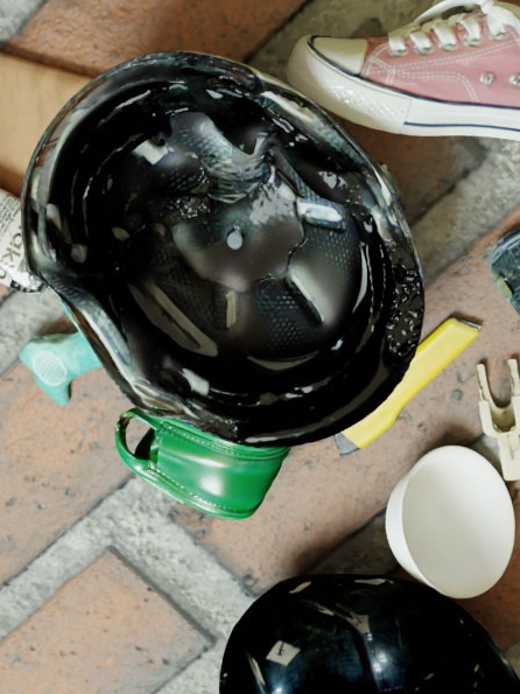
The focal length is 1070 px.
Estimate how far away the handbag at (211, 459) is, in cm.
80.7
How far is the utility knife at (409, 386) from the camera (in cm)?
84.7
